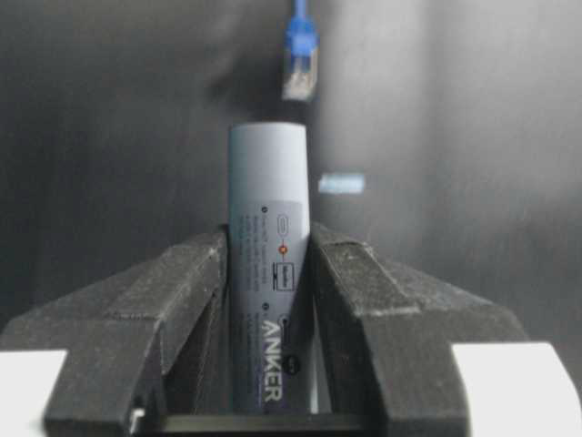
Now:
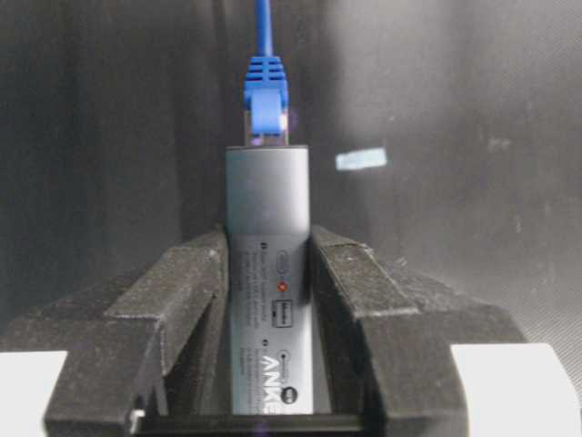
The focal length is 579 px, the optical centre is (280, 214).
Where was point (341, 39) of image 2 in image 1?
[341, 57]
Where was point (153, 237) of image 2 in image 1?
[159, 188]
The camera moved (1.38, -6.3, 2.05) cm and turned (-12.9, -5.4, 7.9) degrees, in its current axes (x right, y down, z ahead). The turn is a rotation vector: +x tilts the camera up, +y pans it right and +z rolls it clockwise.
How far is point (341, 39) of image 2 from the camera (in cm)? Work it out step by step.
Same point in image 1: (341, 57)
Lens distortion: small
Corrected for the turn = (341, 57) rotated by (12.9, 5.4, -7.9) degrees = (371, -110)
Disparity in y = -110 - 39 = -149 px
Pixels from centre = -110 - 214 = -324 px
Depth = (focal length * move down - pixels from centre * move ahead) / disparity = (579 * (-6.3) - (-324) * 2.05) / (-149) = (-3647.7 - (-664.2)) / (-149) = -2983.5 / (-149) = 20.0 cm
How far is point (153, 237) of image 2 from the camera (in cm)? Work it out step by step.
Same point in image 1: (159, 188)
Lens distortion: small
Corrected for the turn = (159, 188) rotated by (12.9, 5.4, -7.9) degrees = (200, 69)
Disparity in y = 69 - 237 = -168 px
Pixels from centre = 69 - 214 = -145 px
Depth = (focal length * move down - pixels from centre * move ahead) / disparity = (579 * (-6.3) - (-145) * 2.05) / (-168) = (-3647.7 - (-297.25)) / (-168) = -3350.45 / (-168) = 19.9 cm
